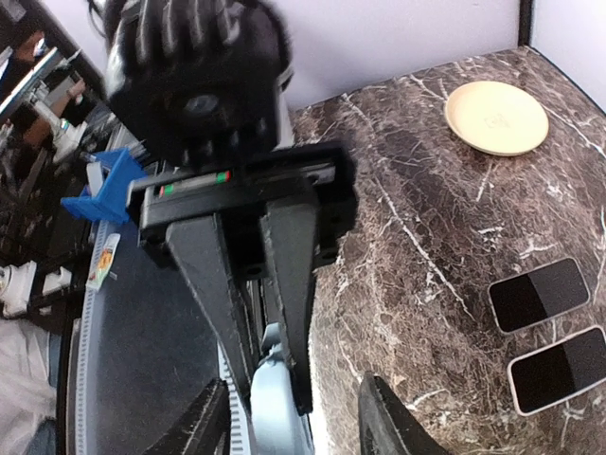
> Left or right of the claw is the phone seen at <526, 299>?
right
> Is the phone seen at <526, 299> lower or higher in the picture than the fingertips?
higher
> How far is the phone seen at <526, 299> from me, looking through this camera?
0.342 m
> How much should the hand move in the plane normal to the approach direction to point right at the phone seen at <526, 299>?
right by 0.302 m, then down by 0.143 m
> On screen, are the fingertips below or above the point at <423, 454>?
above
